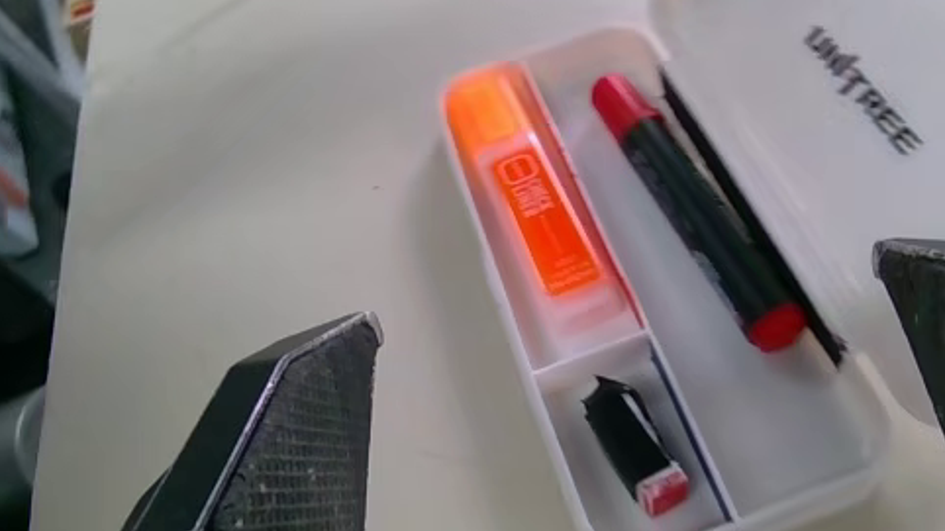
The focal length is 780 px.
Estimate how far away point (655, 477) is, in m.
0.201
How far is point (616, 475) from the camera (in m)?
0.210
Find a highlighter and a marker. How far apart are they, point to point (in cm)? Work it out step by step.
Highlighter: at (524, 193), depth ≈ 25.4 cm
Marker: at (702, 214), depth ≈ 23.7 cm
Difference in the image plane ≈ 5.6 cm
Depth difference = 25.4 − 23.7 = 1.7 cm
Straight-line distance = √(difference in the image plane² + depth difference²) = √(5.6² + 1.7²) = 5.9 cm
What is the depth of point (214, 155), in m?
0.316
